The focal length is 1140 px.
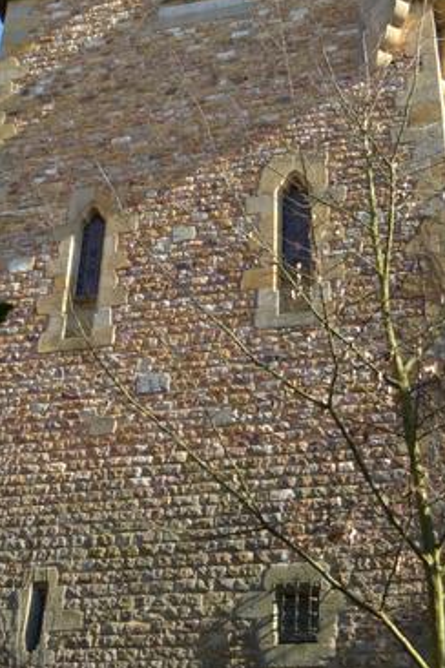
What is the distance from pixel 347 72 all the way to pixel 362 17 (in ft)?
2.66

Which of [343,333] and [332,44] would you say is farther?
[332,44]

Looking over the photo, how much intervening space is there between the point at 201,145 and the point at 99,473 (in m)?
3.85

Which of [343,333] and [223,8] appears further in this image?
[223,8]

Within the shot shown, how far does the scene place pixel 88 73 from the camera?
13577mm

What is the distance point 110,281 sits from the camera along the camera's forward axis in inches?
465

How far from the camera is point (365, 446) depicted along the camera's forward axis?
978 cm

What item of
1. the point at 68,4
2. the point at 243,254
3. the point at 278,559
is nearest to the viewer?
the point at 278,559

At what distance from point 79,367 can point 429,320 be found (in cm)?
362

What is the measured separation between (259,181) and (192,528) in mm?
3760

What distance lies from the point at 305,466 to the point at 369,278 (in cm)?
191

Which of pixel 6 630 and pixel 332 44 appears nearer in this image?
pixel 6 630

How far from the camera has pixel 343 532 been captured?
30.7 ft

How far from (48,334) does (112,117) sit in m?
2.84

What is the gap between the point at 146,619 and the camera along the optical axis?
9.78 m

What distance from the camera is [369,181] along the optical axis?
26.7 ft

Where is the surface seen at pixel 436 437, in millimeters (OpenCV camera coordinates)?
(1752, 840, 9378)

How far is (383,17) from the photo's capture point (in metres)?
12.2

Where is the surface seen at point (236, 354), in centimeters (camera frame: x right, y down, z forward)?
(13, 20, 1085)

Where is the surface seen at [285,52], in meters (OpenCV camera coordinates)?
(0.68, -3.07, 12.31)

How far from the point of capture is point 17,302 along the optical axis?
40.0ft

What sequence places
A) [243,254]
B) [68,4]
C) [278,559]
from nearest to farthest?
1. [278,559]
2. [243,254]
3. [68,4]

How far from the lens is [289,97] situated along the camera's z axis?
1216 cm
